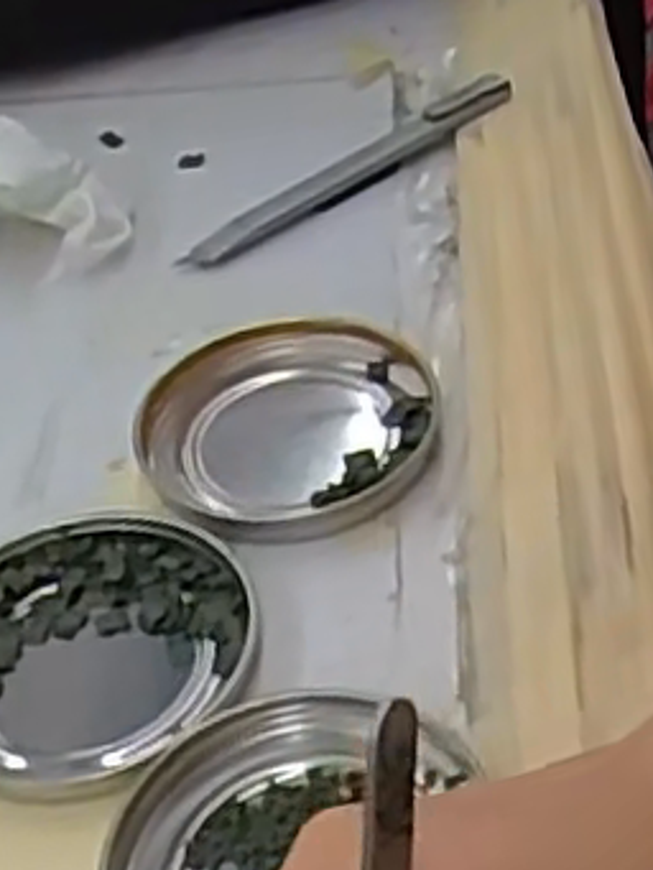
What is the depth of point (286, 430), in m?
0.409
